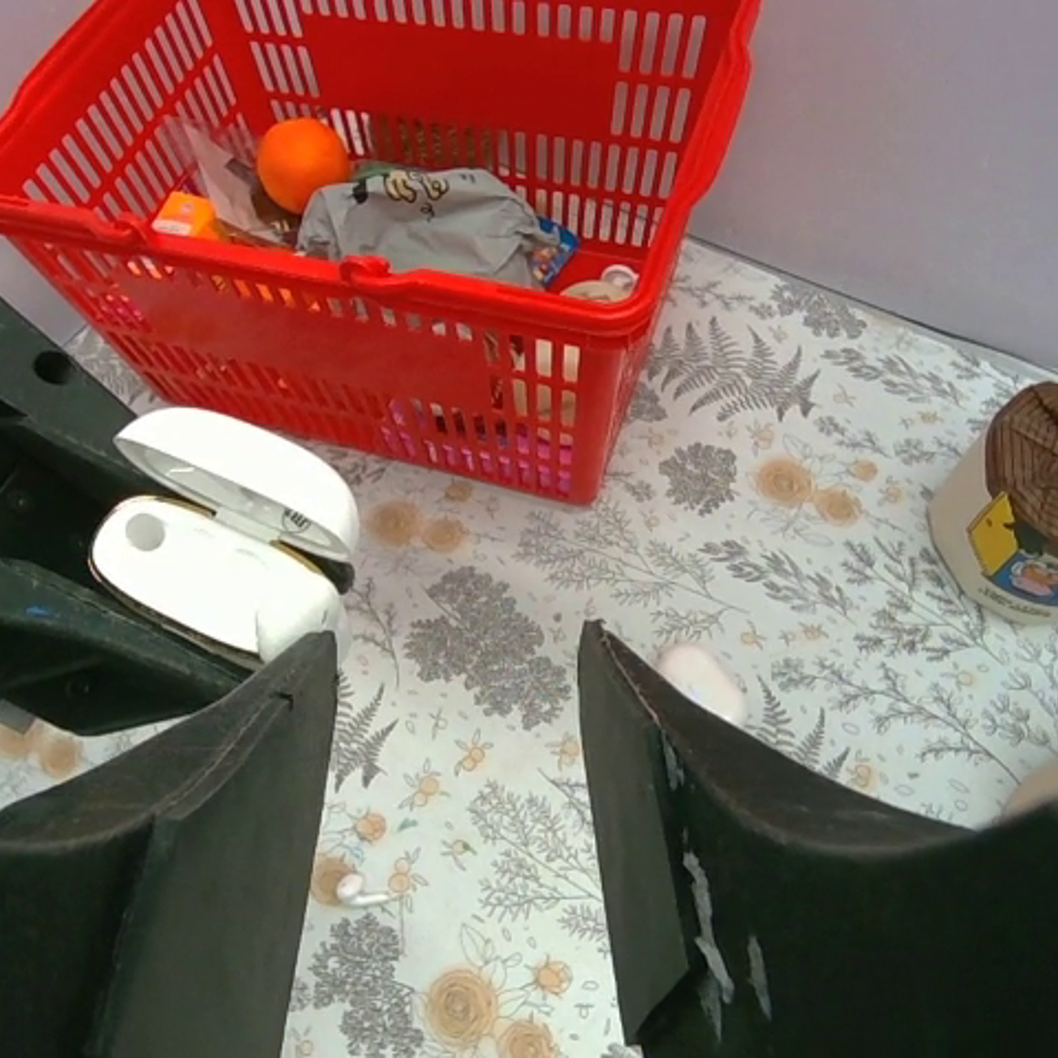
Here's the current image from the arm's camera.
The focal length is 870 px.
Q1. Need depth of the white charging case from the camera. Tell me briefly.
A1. The camera sees the white charging case at a depth of 169 millimeters.

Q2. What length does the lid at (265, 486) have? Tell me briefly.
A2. Lengthwise, the lid at (265, 486) comes in at around 50 millimeters.

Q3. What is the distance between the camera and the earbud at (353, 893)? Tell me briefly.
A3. The camera is separated from the earbud at (353, 893) by 528 millimeters.

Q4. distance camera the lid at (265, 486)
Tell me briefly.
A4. In this image, the depth of the lid at (265, 486) is roughly 160 millimeters.

